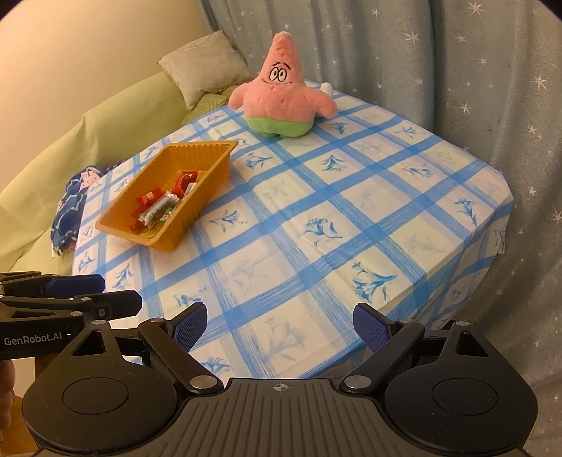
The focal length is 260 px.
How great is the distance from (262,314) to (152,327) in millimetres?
246

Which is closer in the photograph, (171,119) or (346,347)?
(346,347)

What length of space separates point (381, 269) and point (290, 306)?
12.6cm

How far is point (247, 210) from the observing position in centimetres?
44.7

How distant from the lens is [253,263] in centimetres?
37.4

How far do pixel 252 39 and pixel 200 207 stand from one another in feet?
3.73

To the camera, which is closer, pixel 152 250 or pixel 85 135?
pixel 152 250

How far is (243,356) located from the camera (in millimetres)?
290

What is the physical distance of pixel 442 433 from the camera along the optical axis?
0.112 feet

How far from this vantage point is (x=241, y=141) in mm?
603

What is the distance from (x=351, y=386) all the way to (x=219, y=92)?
153.2 centimetres

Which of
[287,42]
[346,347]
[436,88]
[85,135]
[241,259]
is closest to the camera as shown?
[346,347]

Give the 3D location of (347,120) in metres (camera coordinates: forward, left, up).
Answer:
(0.587, -0.167, 0.305)

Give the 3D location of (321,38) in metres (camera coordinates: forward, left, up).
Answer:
(0.661, -0.135, 0.668)

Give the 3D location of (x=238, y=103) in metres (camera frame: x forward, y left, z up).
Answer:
(0.552, 0.099, 0.329)

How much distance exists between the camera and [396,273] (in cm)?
31.0

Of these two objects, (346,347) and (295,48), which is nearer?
(346,347)

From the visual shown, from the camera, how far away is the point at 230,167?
1.771 feet

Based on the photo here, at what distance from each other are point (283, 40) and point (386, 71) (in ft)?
0.88

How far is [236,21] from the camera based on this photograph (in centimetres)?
98.5

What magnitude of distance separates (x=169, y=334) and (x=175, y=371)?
33mm

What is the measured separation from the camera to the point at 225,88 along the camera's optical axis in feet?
4.11

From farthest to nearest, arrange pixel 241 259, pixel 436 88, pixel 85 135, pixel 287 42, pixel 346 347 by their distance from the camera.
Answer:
pixel 85 135
pixel 436 88
pixel 287 42
pixel 241 259
pixel 346 347
